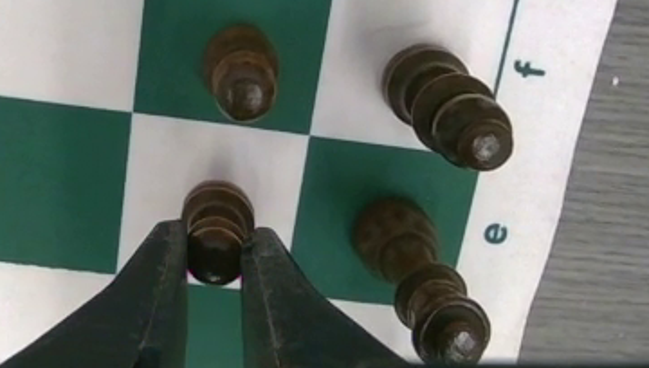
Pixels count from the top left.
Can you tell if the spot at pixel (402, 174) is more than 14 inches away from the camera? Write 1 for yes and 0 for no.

0

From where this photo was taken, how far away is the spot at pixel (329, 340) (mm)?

91 millimetres

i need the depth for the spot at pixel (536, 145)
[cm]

17.2 centimetres

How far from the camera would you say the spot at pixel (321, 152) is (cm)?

16.5 centimetres

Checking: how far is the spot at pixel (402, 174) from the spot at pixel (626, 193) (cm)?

5.1 centimetres

